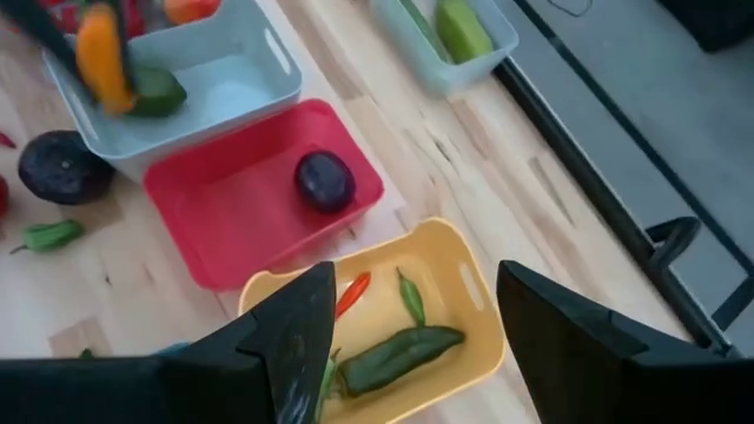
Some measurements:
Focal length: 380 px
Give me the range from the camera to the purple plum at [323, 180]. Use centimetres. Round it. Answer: 37cm.
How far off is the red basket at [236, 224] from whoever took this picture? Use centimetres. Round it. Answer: 39cm.
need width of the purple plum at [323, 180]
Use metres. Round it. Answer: 0.06m.
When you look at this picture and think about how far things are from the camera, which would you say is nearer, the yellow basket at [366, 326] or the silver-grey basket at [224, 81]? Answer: The yellow basket.
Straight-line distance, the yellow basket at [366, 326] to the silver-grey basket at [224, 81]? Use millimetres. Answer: 320mm.
